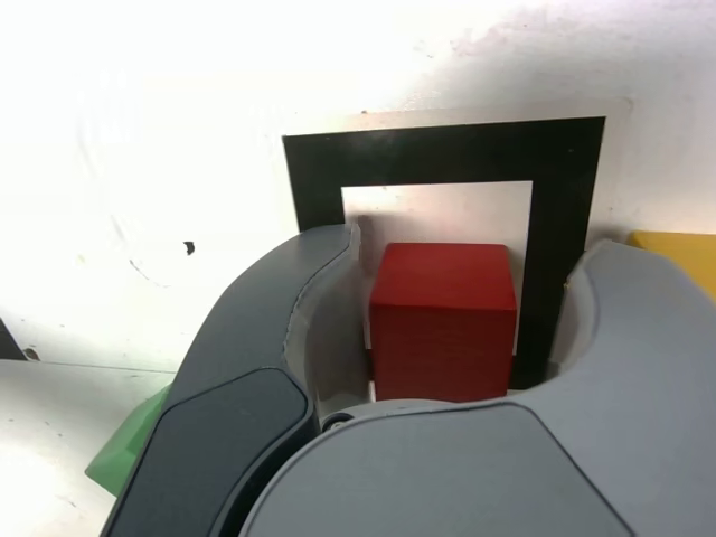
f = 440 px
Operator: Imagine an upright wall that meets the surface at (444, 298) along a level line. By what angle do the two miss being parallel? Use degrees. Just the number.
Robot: 2
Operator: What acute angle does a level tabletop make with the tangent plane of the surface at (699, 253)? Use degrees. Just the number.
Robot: 85
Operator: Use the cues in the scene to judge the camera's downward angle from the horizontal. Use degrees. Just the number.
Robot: 58
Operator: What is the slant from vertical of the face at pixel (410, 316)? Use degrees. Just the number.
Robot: 87
